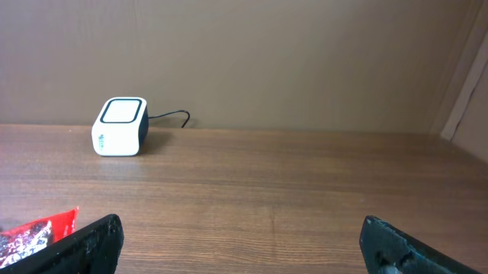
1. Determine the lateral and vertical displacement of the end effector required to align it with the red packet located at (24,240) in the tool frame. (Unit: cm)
Go 23.1 centimetres left and 13.8 centimetres down.
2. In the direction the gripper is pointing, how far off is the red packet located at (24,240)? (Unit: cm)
Roughly 11.8 centimetres.
